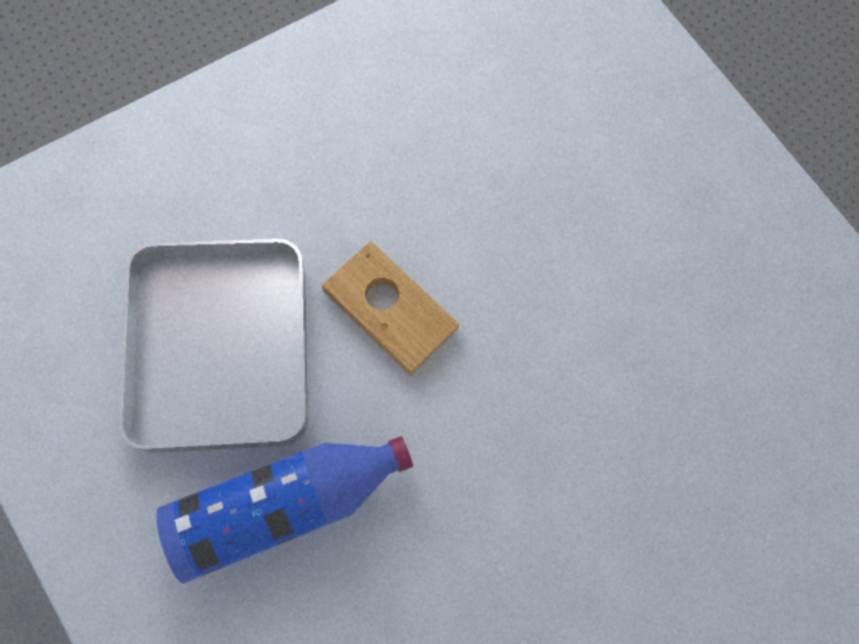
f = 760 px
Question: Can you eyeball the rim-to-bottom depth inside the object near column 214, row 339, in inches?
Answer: 1.2

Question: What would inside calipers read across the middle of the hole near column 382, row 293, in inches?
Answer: 1.3

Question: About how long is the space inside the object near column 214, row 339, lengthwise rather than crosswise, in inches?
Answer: 7.4

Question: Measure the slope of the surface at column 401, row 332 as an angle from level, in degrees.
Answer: 0

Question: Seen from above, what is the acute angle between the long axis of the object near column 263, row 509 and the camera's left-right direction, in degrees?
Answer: 22

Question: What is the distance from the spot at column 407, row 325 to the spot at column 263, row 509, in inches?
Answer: 8.5

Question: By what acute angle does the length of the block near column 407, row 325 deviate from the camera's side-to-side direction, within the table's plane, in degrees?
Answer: 44

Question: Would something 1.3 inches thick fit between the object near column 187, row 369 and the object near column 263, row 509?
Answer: no

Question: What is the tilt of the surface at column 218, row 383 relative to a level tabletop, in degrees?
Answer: 0

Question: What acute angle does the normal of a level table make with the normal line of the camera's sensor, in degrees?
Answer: 17

